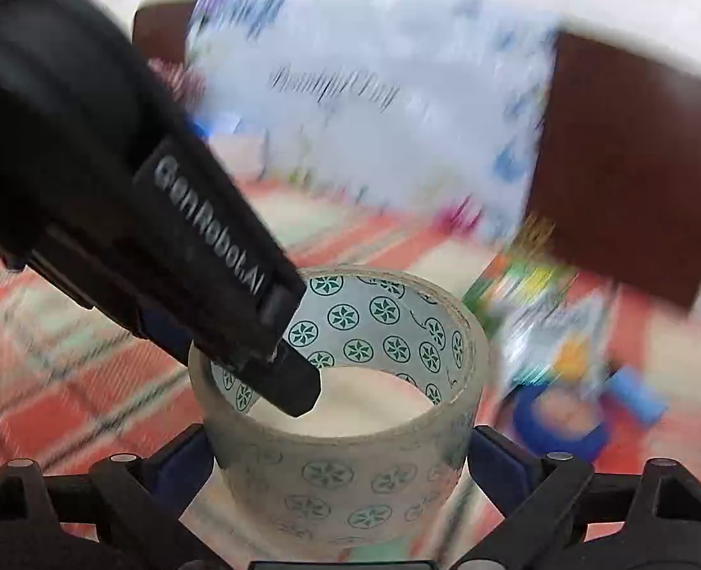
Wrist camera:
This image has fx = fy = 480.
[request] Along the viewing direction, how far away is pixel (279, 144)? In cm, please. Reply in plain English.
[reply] About 57.0 cm.
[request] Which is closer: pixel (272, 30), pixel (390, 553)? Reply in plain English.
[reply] Pixel (390, 553) is nearer the lens.
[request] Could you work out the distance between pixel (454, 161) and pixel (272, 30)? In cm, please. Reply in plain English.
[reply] About 28.0 cm apart.
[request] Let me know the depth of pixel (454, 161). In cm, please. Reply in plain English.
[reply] Approximately 47.5 cm.
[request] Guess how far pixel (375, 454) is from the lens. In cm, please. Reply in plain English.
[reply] It's roughly 9.0 cm from the lens.
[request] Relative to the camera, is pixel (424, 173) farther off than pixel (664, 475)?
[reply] Yes
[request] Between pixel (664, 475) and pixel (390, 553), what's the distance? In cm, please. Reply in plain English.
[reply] About 11.7 cm apart.
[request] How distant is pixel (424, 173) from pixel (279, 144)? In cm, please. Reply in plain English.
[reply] Straight line: 19.0 cm.
